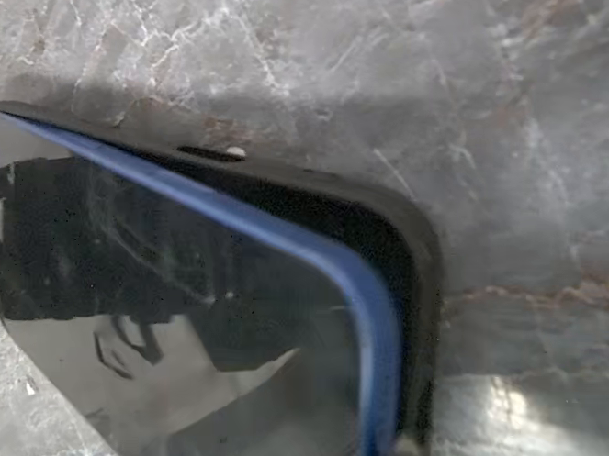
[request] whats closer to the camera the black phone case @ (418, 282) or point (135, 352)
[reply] the black phone case @ (418, 282)
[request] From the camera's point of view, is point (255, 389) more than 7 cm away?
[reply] yes
